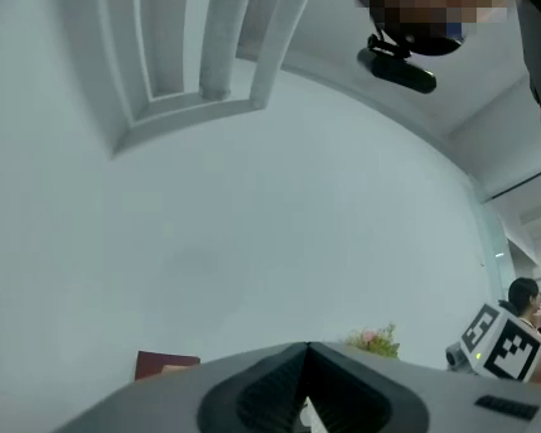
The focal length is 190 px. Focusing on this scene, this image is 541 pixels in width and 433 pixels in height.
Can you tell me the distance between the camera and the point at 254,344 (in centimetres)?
44.6

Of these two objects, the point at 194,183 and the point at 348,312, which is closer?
the point at 348,312

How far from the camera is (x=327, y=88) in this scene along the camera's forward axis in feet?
3.711

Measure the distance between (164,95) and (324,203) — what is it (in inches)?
33.32

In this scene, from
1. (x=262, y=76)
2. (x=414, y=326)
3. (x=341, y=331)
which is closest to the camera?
(x=341, y=331)

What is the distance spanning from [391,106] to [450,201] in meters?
1.282

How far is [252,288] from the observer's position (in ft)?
1.687

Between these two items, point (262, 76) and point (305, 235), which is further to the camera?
point (262, 76)

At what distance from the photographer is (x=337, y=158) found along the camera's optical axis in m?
0.835

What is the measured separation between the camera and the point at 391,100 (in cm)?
172.4

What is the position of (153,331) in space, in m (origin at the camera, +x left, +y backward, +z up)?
(0.315, -0.409, -0.279)

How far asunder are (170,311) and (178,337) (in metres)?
0.071

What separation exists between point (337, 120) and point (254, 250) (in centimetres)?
86.3

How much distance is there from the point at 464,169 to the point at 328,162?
230.1cm

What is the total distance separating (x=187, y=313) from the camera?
1.474 ft

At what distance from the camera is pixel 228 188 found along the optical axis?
63.6 cm

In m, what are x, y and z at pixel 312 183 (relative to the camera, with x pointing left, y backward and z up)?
(-0.158, -0.729, 0.130)

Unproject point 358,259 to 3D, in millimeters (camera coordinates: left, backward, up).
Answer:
(-321, -632, -152)

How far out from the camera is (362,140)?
96.5 centimetres

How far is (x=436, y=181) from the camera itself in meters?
1.089

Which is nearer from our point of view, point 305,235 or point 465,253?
point 305,235

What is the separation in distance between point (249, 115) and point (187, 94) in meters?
0.306

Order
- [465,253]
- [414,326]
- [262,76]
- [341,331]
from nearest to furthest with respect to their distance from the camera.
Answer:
[341,331]
[414,326]
[262,76]
[465,253]
